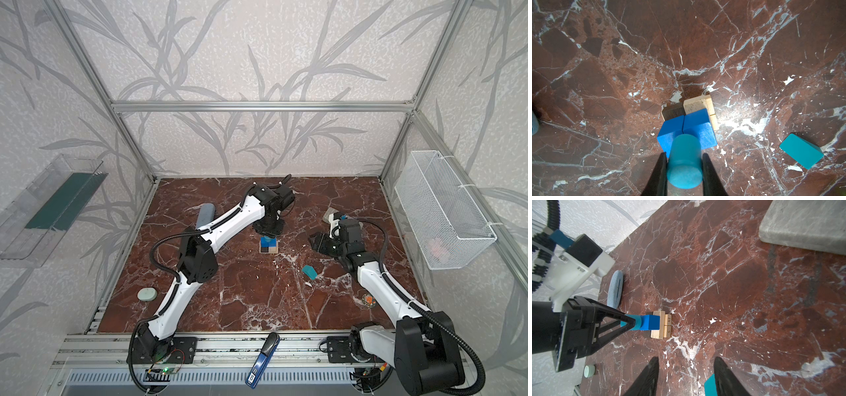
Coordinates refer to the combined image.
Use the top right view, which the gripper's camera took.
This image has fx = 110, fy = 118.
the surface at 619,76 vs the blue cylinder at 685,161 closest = blue cylinder at 685,161
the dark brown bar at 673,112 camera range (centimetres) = 14.3
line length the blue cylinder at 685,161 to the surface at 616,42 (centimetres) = 16.1
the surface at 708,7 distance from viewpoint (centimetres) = 12.9
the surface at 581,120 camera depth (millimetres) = 192
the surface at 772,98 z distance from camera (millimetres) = 159
